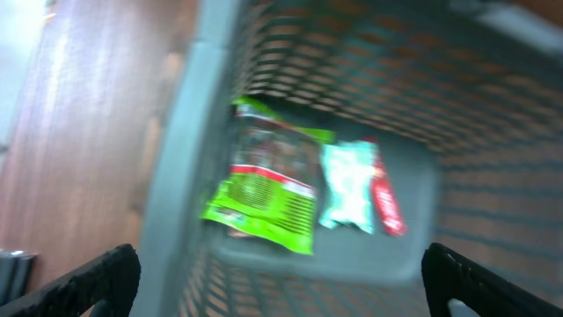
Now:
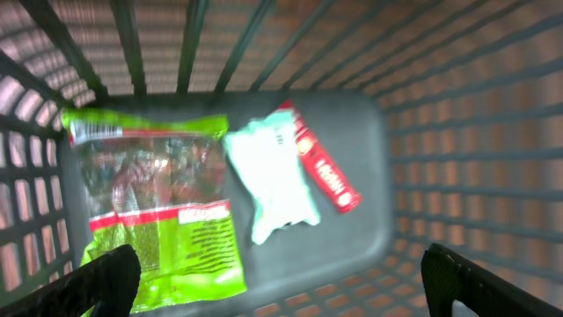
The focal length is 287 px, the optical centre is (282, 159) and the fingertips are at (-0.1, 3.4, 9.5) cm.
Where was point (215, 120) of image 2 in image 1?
[322, 131]
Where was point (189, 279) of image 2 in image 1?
[277, 229]
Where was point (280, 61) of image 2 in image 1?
[383, 106]
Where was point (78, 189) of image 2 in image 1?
[225, 145]
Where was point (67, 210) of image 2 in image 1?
[219, 154]
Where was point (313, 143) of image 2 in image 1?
[382, 174]
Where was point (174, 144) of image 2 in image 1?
[296, 138]
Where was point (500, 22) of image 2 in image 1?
[548, 124]
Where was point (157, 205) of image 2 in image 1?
[276, 171]
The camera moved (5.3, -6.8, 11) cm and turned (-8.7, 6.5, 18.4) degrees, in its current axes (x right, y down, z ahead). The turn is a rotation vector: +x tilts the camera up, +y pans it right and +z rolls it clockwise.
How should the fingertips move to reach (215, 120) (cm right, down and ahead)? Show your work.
Same point in image 1: (322, 131)
Lens distortion: small
With the camera's turn undone = (322, 131) rotated by (8.7, -6.5, -18.4) degrees = (272, 81)
Parallax in x = 272 - 215 = 57 px
Pixels from centre = 272 - 282 = -10 px
Depth = (focal length · move right - pixels from centre · move ahead) / parallax = (287 · 5.3 - (-10) · 11) / 57 = (1521.1 - (-110)) / 57 = 1631.1 / 57 = 28.6 cm
Right of the camera = (x - centre x) · depth / focal length = (215 - 282) · 28.6 / 287 = -6.7 cm
Down from the camera = (y - centre y) · depth / focal length = (120 - 159) · 28.6 / 287 = -3.9 cm
From the fingertips = (right, down, depth) - fingertips = (-6.7, -3.9, 28.6) - (-0.1, 3.4, 9.5) = (-6.6, -7.3, 19.1) cm
Between the fingers? no
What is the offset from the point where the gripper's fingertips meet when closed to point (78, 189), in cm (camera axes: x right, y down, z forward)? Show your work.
Same point in image 1: (225, 145)
Lens distortion: small
With the camera's turn undone = (225, 145) rotated by (8.7, -6.5, -18.4) degrees = (181, 125)
Parallax in x = 181 - 78 = 103 px
Pixels from centre = 181 - 282 = -101 px
Depth = (focal length · move right - pixels from centre · move ahead) / parallax = (287 · 5.3 - (-101) · 11) / 103 = (1521.1 - (-1111)) / 103 = 2632.1 / 103 = 25.6 cm
Right of the camera ≈ -18.5 cm
Down from the camera ≈ 2.8 cm
From the fingertips = (right, down, depth) - fingertips = (-18.5, 2.8, 25.6) - (-0.1, 3.4, 9.5) = (-18.4, -0.6, 16.1) cm
Between the fingers? no
